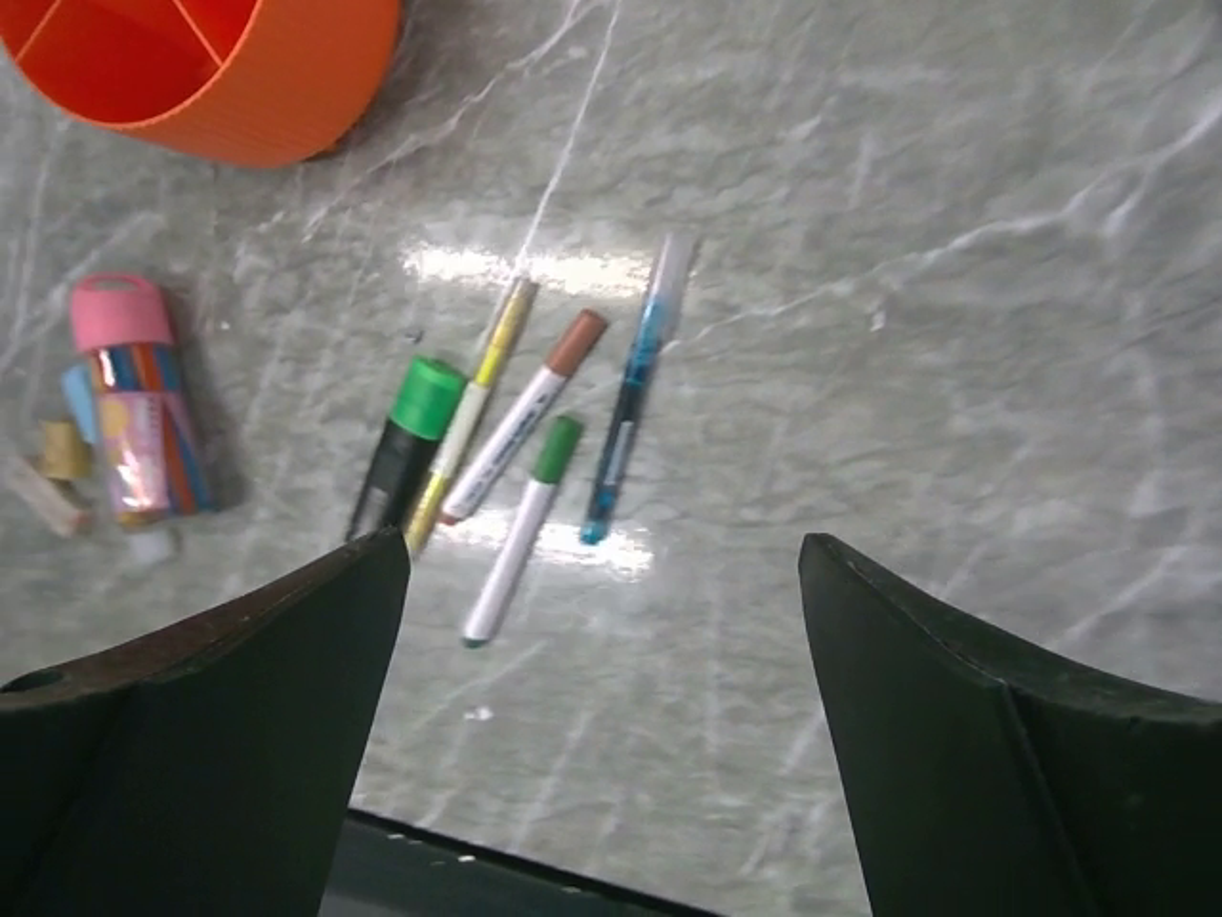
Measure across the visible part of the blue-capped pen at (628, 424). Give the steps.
Actual span ≈ 14.2 cm
Edge pixels: (596, 544), (681, 234)
Apparent span = √((681 - 596)² + (544 - 234)²) = 321 px
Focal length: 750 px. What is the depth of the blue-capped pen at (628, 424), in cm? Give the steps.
Distance = focal length × actual span / apparent span = 750 × 14.2 / 321 = 33.2 cm
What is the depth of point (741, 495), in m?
0.328
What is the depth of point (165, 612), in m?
0.433
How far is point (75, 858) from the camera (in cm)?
6.4
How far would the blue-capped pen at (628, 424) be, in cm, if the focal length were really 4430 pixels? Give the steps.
Distance = focal length × actual span / apparent span = 4430 × 14.2 / 321 = 196.0 cm
